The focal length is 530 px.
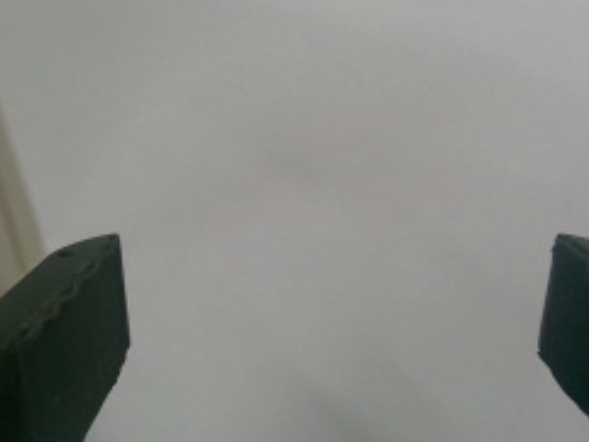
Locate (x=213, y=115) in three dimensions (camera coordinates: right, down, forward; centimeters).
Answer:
(-3.5, -4.5, 22.9)

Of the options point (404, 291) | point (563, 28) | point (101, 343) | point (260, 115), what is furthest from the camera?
point (563, 28)

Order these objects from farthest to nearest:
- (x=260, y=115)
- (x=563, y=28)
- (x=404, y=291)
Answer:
(x=563, y=28)
(x=260, y=115)
(x=404, y=291)

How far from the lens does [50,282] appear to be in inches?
3.11

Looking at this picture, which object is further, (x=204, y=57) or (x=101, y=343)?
(x=204, y=57)

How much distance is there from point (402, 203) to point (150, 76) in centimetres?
12.9

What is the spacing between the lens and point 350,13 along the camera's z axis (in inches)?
10.74

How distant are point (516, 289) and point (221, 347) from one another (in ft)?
0.338

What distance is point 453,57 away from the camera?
0.253m

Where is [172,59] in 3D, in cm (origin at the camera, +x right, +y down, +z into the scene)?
(-5.8, -7.6, 25.1)

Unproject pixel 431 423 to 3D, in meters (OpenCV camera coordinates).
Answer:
(0.041, 0.061, 0.158)

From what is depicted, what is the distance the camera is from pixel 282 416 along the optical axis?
0.159 meters

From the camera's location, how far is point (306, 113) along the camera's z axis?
23.1 cm

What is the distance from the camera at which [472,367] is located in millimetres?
168

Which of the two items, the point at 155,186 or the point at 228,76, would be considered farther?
the point at 228,76

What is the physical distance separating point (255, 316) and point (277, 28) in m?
0.155

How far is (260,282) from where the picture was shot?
0.185 m

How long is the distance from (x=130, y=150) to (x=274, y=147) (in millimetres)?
59

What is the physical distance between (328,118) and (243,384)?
4.70 inches

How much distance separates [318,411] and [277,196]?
0.271 feet

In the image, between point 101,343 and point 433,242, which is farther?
point 433,242

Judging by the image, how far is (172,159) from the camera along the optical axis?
215mm

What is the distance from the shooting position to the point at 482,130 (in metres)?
0.226
